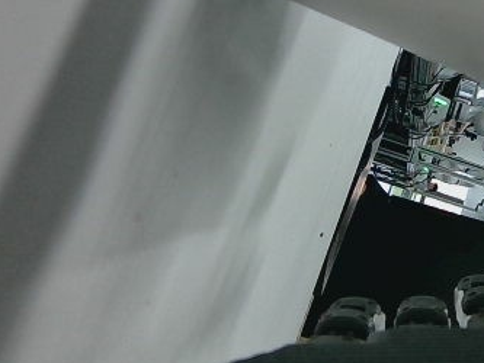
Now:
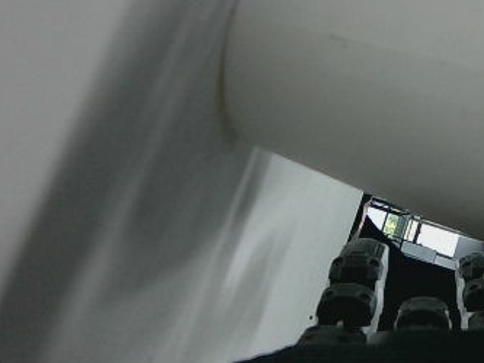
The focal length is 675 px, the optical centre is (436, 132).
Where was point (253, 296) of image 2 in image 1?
[268, 174]
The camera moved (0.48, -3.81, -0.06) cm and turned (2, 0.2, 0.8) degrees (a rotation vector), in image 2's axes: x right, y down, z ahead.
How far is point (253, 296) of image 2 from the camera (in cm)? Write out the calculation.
Match in image 1: (268, 174)
Lens distortion: small
Without the rotation = (268, 174) rotated by (-2, -0.2, -0.8) degrees = (266, 200)
Disparity in y = 200 - 296 = -96 px
Pixels from centre = 200 - 132 = 68 px
Depth = (focal length · move down - pixels from centre · move ahead) / disparity = (675 · (-3.81) - 68 · (-0.06)) / (-96) = (-2571.75 - (-4.08)) / (-96) = -2567.67 / (-96) = 26.7 cm
